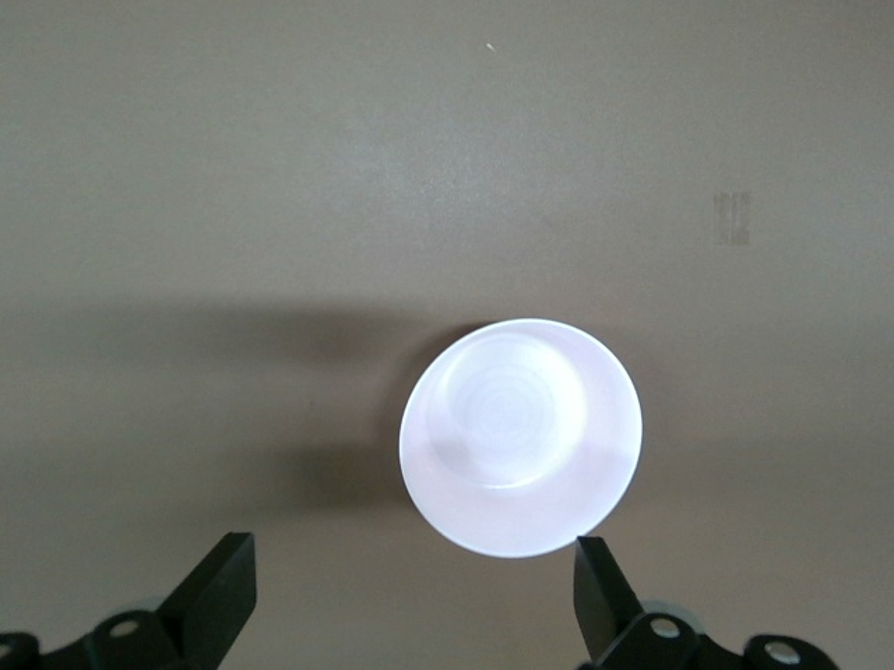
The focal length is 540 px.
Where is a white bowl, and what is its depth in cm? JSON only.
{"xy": [523, 425], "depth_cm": 30.1}
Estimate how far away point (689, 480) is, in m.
0.324
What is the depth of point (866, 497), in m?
0.344
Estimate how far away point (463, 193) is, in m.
0.278
